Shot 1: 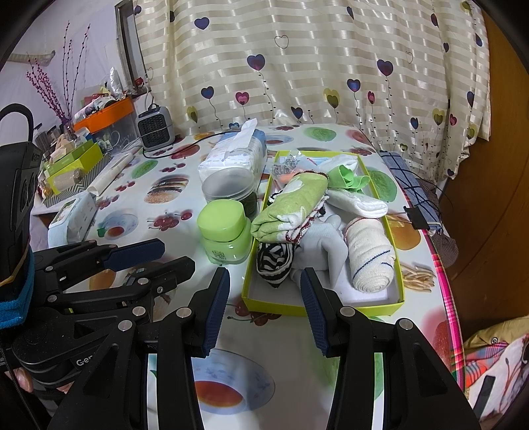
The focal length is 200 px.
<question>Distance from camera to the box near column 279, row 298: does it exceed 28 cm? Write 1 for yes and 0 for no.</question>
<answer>0</answer>
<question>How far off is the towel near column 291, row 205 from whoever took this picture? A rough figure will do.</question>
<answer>19 cm</answer>
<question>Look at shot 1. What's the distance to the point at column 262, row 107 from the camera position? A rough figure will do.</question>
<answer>64 cm</answer>
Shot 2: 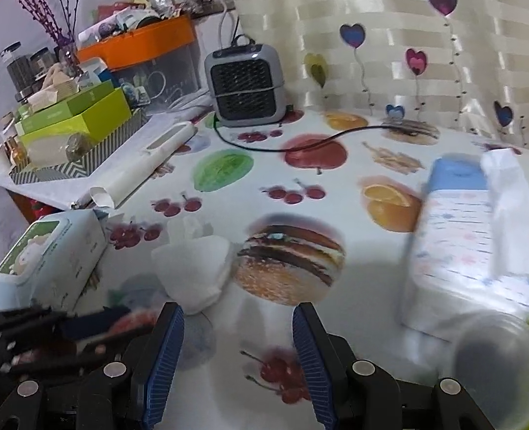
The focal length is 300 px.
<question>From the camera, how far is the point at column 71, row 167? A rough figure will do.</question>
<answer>47 cm</answer>
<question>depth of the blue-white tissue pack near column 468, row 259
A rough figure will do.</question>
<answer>15 cm</answer>
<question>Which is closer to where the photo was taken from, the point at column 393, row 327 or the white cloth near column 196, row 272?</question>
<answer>the point at column 393, row 327</answer>
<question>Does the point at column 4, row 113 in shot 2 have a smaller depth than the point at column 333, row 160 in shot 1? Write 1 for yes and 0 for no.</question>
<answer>0</answer>
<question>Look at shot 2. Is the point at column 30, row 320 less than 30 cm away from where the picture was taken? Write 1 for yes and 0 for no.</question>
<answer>1</answer>
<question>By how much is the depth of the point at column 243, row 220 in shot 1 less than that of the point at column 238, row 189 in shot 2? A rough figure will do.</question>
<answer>15 cm</answer>
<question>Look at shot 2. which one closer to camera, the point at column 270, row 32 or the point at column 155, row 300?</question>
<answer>the point at column 155, row 300</answer>
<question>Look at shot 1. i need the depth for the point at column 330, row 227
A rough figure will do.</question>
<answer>19 cm</answer>
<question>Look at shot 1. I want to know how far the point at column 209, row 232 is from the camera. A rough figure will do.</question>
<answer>20 cm</answer>
